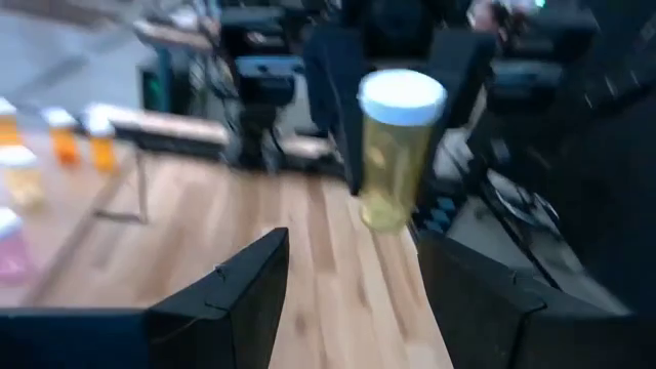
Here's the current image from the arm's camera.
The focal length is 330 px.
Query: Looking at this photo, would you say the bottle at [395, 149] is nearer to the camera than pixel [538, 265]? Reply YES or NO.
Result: YES.
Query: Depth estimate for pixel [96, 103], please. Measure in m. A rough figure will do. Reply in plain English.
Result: Its depth is about 2.4 m.
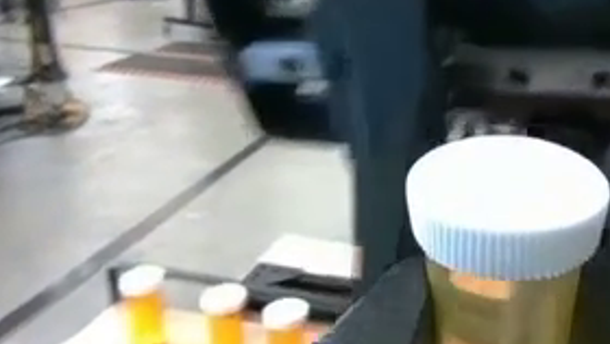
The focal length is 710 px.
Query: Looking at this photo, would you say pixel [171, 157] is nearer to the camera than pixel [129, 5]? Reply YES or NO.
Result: YES.
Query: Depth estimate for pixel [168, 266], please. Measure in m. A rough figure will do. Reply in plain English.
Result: Its depth is about 2.7 m.
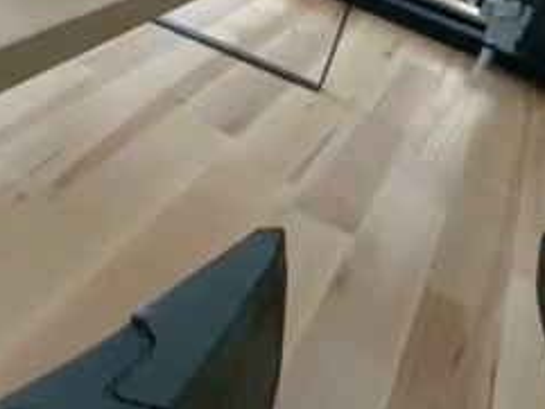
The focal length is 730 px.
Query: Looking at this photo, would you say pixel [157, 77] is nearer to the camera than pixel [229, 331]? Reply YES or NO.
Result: NO.
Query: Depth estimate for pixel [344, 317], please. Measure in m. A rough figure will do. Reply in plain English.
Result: Its depth is about 0.3 m.
